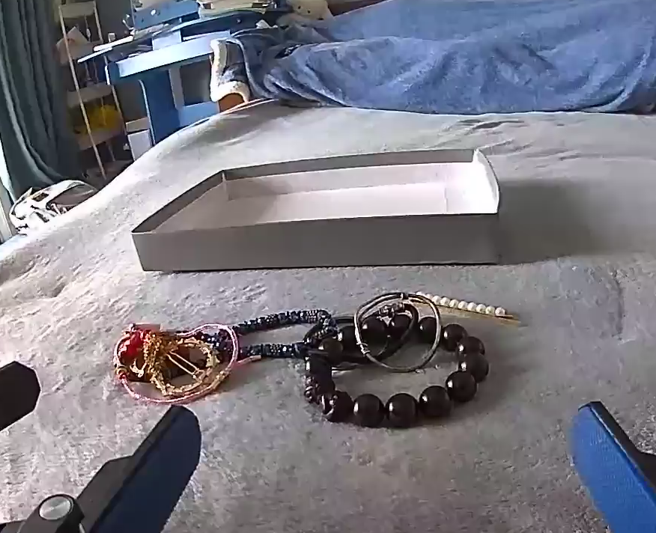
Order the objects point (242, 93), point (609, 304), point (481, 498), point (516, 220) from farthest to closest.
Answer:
point (242, 93) → point (516, 220) → point (609, 304) → point (481, 498)

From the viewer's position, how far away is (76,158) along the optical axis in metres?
2.024

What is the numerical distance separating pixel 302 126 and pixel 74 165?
1.629 metres

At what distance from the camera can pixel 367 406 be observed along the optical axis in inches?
7.55

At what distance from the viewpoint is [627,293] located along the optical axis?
0.801 ft

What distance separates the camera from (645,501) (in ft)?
0.207

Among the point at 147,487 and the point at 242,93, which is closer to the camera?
the point at 147,487

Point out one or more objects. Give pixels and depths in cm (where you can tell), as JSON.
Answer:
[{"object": "empty grey shallow box", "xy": [312, 249], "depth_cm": 33.1}, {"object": "dark braided cord", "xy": [275, 320]}, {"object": "dark beaded bracelet", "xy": [398, 380]}, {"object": "pearl pin", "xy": [481, 309], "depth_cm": 25.3}]

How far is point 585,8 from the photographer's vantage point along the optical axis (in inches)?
36.46

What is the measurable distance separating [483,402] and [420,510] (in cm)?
6.5

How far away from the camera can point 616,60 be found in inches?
32.77

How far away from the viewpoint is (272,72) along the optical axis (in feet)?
3.845

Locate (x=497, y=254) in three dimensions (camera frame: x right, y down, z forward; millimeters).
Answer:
(116, -9, 302)

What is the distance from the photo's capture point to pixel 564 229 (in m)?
0.341

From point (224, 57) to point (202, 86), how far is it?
105.3cm

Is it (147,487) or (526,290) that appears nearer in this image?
(147,487)

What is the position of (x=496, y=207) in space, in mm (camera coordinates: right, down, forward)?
(114, -41, 298)

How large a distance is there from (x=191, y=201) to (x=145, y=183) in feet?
0.831
